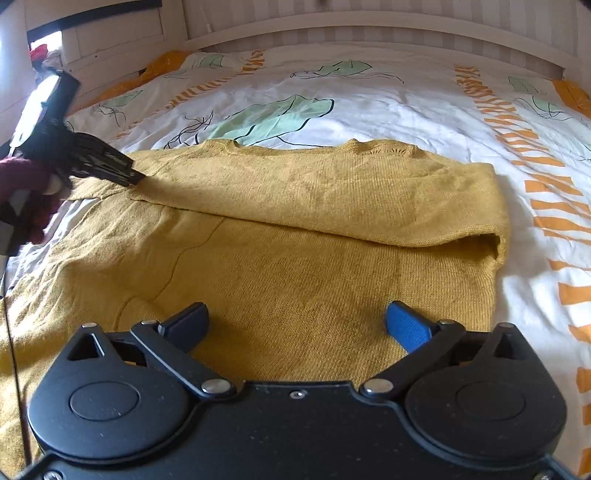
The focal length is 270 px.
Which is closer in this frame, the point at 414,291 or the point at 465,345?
the point at 465,345

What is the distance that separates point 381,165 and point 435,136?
0.414ft

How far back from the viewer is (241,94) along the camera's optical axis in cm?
63.6

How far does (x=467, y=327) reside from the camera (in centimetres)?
11.4

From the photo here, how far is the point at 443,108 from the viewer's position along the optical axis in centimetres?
39.2

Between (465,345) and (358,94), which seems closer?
(465,345)

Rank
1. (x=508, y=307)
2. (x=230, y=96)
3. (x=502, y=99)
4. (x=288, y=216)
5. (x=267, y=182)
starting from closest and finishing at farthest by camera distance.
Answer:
(x=508, y=307), (x=288, y=216), (x=267, y=182), (x=502, y=99), (x=230, y=96)

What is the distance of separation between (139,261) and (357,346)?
6.61 inches

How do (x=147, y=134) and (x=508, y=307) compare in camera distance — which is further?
(x=147, y=134)

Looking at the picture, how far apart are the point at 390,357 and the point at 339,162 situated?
0.632 feet

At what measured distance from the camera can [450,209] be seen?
0.604 ft

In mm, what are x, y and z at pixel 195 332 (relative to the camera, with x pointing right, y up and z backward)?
(-45, -39, -109)

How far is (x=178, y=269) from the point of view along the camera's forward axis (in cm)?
17.2

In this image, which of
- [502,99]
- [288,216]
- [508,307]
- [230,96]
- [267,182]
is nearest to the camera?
[508,307]

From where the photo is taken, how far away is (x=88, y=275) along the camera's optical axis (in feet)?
0.554

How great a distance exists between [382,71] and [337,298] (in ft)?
2.556

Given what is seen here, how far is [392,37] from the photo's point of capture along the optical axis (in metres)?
0.812

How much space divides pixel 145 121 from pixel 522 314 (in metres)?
0.768

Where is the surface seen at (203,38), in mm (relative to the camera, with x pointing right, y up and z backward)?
(-475, 1008, -1016)

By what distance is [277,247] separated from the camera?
0.578 ft

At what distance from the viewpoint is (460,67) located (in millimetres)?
697

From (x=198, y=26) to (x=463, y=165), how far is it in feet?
4.773

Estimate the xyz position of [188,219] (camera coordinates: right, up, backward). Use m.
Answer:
(-0.096, 0.020, -0.223)
